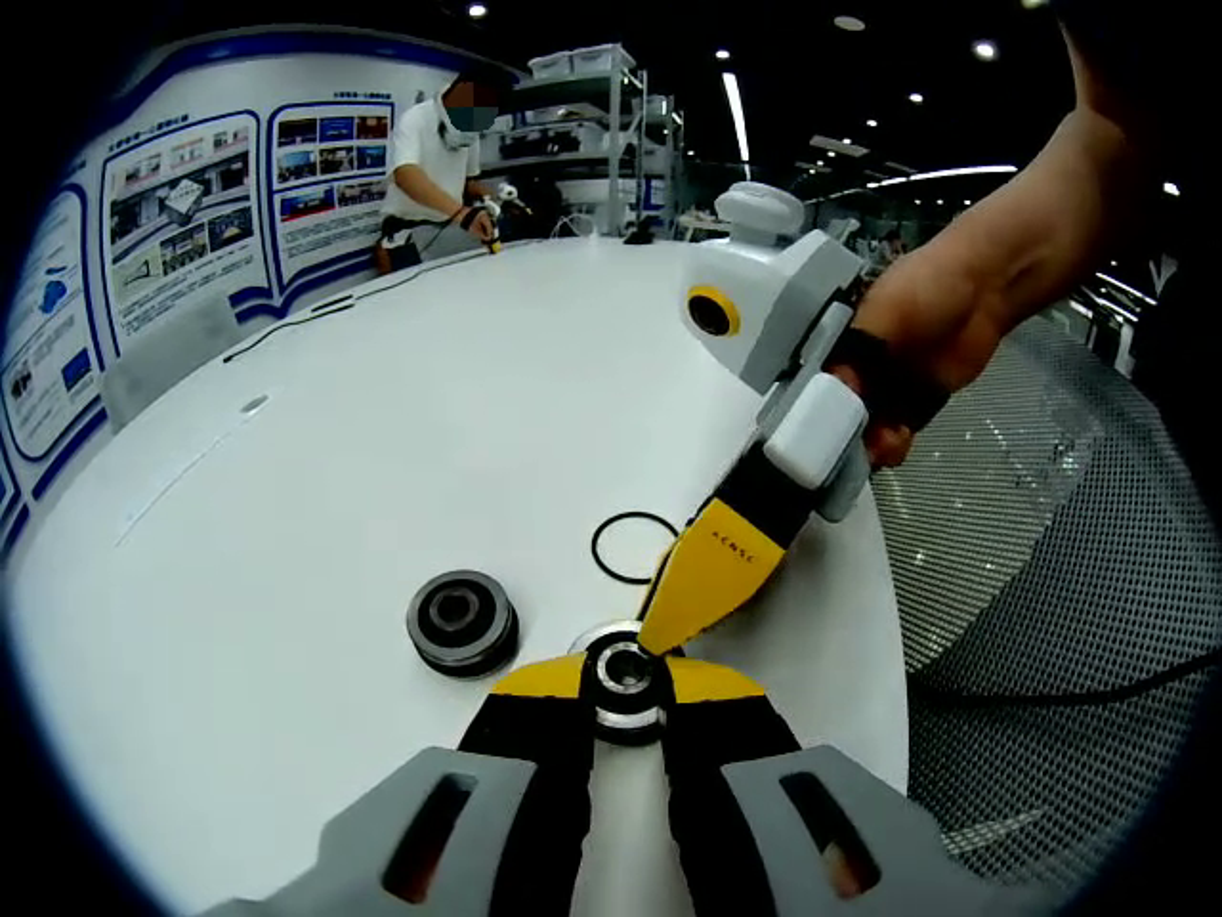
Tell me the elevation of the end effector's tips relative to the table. 2.5 cm
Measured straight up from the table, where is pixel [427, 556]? 0.0 cm
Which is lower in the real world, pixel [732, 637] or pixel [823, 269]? Pixel [732, 637]
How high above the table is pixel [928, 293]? 12.9 cm
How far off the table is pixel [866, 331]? 10.8 cm
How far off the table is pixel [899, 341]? 10.7 cm
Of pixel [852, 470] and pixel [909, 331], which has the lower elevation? Pixel [852, 470]
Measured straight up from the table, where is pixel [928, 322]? 11.7 cm
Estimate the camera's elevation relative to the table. 14.2 cm
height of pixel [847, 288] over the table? 12.0 cm
